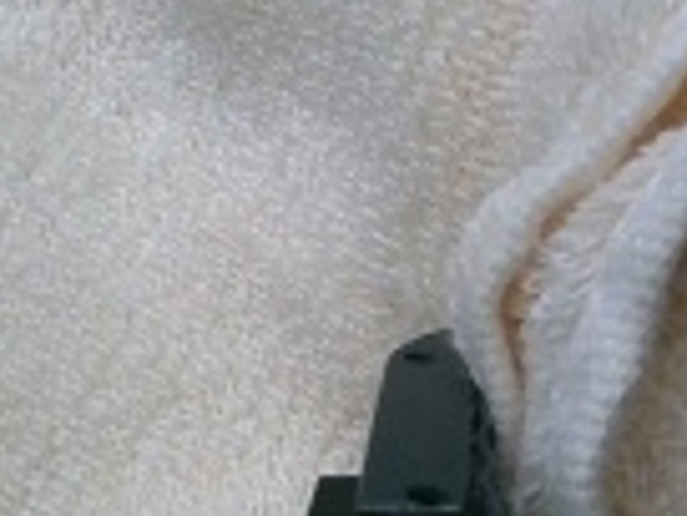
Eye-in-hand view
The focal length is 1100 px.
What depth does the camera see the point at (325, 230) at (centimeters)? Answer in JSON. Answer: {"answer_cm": 9.7}
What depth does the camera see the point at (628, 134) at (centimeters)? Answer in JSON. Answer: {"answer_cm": 7.8}
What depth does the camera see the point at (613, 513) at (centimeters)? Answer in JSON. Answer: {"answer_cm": 7.4}
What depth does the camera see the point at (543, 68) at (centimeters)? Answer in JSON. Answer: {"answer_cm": 8.6}
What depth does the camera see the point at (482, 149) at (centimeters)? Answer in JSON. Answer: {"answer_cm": 8.9}
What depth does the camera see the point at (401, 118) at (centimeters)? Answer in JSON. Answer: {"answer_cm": 9.4}
